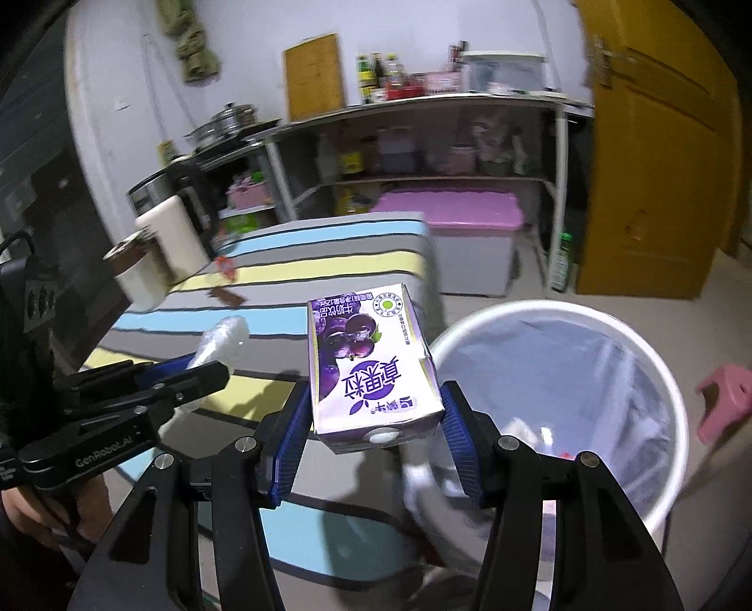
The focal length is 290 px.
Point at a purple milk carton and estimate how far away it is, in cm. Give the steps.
Pixel: (371, 366)
Endpoints: (310, 379), (431, 357)
Size in the image = √((431 − 310)² + (379 − 357)²) = 123 px
Physical size ≈ 4.9 cm
Depth = focal length × physical size / size in the image = 290 × 4.9 / 123 = 11.6 cm
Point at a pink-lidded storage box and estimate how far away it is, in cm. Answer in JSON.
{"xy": [461, 235], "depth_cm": 86.6}
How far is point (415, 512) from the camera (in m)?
0.148
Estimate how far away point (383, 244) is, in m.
0.399
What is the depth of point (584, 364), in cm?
23.5
